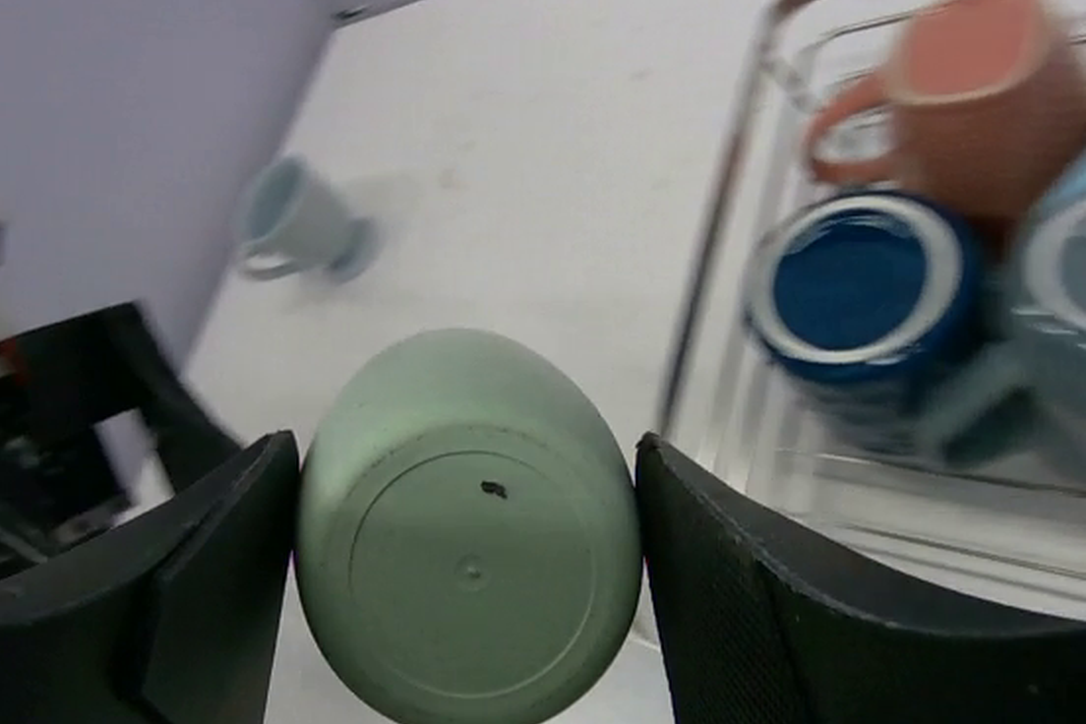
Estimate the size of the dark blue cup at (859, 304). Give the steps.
Physical size ≈ 8.4 cm
Endpoints: (760, 248), (962, 363)
Apparent size = √((962 - 760)² + (363 - 248)²) = 232 px
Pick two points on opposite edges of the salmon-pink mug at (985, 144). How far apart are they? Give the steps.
Physical size ≈ 7.7 cm
Endpoints: (892, 51), (1037, 196)
Apparent size = √((1037 - 892)² + (196 - 51)²) = 205 px
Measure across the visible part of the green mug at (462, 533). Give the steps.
Physical size ≈ 5.2 cm
Endpoints: (300, 533), (636, 533)
Apparent size = 636 - 300 = 336 px
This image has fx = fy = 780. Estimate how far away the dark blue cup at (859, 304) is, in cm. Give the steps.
Distance = focal length × physical size / apparent size = 780 × 8.4 / 232 = 28.2 cm
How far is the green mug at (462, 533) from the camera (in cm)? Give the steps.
Distance = focal length × physical size / apparent size = 780 × 5.2 / 336 = 12.1 cm
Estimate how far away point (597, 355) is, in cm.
48.5
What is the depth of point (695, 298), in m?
0.452
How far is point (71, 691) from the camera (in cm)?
6.3
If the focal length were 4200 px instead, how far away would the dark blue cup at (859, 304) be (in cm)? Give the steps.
Distance = focal length × physical size / apparent size = 4200 × 8.4 / 232 = 152.1 cm
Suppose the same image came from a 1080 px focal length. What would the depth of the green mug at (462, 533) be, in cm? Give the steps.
Distance = focal length × physical size / apparent size = 1080 × 5.2 / 336 = 16.7 cm
